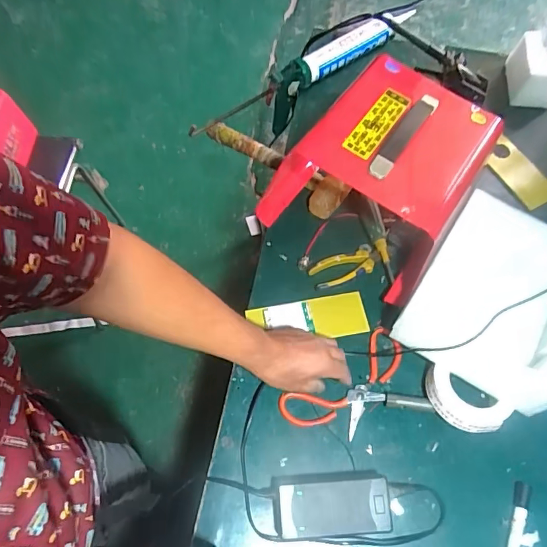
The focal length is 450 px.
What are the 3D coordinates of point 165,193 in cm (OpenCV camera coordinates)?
(-39.2, -27.8, 167.1)

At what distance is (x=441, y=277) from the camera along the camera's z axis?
671 millimetres

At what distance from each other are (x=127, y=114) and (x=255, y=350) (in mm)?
1577

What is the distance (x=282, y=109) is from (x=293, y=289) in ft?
1.330

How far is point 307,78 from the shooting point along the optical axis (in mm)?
924

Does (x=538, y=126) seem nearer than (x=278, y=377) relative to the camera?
No

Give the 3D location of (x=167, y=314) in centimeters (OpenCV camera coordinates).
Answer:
(-10.5, 4.2, 44.1)

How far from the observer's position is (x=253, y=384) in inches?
26.49

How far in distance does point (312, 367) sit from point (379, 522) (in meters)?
0.218

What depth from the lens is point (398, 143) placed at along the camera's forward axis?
2.069ft

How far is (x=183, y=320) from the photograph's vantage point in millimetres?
455

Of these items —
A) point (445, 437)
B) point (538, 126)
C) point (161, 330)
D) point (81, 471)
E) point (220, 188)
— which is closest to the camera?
point (81, 471)

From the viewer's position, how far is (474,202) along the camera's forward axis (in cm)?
73.4

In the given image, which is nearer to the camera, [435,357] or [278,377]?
[278,377]

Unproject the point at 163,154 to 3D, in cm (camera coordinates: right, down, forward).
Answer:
(-40.7, -43.1, 173.1)

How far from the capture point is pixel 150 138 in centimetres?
174.1

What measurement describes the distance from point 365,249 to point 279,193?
6.69 inches

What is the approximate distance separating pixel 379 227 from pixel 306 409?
0.324 m

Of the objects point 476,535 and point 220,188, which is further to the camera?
point 220,188

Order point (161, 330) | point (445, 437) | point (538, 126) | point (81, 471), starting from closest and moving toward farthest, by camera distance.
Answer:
1. point (81, 471)
2. point (161, 330)
3. point (445, 437)
4. point (538, 126)

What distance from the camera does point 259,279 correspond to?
0.773m

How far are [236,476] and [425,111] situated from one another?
0.587 m

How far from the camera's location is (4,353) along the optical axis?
0.260 meters
